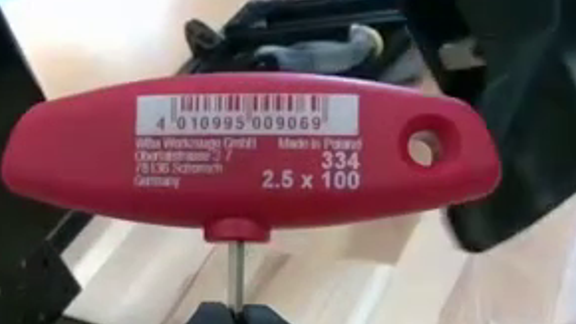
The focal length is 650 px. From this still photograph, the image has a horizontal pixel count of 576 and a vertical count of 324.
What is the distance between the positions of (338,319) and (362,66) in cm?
26.9

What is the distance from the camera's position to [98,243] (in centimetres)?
51.9

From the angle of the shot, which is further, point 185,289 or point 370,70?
point 370,70

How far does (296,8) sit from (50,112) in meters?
0.661

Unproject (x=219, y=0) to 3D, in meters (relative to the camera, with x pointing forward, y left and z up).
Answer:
(0.902, 0.098, 0.219)

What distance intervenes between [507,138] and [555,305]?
9.36 inches

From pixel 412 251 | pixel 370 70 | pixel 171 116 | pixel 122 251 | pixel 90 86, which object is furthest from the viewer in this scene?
pixel 90 86

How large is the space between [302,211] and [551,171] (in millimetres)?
84

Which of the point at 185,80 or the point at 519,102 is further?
the point at 519,102

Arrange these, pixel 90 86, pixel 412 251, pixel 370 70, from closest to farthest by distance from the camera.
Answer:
pixel 412 251 < pixel 370 70 < pixel 90 86

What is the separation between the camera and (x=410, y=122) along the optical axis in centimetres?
10.3

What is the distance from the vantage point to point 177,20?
2.918ft

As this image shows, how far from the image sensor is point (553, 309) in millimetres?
357

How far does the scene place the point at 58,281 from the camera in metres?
0.420

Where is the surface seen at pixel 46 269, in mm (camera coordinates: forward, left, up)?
(410, 163, -72)

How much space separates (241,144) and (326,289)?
321 millimetres

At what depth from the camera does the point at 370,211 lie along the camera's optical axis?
0.334ft

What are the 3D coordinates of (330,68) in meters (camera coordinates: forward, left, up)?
(0.597, -0.034, 0.081)

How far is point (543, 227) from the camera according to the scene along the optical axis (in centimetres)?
40.7

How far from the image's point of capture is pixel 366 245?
16.99 inches

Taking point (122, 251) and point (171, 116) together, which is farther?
point (122, 251)

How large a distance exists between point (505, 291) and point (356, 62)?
276mm

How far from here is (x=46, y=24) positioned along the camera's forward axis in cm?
110.7
